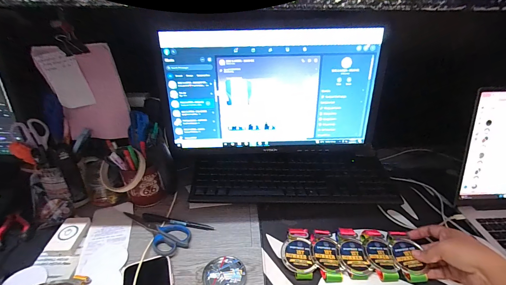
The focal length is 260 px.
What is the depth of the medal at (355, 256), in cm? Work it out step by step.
Opposite edges: (340, 227), (362, 279)
Physical span ≈ 9.7 cm
Apparent span = √((362 − 340)² + (279 − 227)²) = 56 px
Depth = focal length × physical span ÷ apparent span = 260 × 9.7 ÷ 56 = 45.0 cm
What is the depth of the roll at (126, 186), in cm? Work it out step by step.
Opposite edges: (100, 180), (146, 164)
Physical span ≈ 9.3 cm
Apparent span = √((146 − 100)² + (180 − 164)²) = 49 px
Depth = focal length × physical span ÷ apparent span = 260 × 9.3 ÷ 49 = 49.3 cm
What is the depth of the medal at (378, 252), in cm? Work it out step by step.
Opposite edges: (367, 229), (391, 282)
Physical span ≈ 9.9 cm
Apparent span = √((391 − 367)² + (282 − 229)²) = 58 px
Depth = focal length × physical span ÷ apparent span = 260 × 9.9 ÷ 58 = 44.4 cm
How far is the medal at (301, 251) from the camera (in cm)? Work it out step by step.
Opposite edges: (290, 228), (303, 280)
Physical span ≈ 9.2 cm
Apparent span = √((303 − 290)² + (280 − 228)²) = 54 px
Depth = focal length × physical span ÷ apparent span = 260 × 9.2 ÷ 54 = 44.3 cm
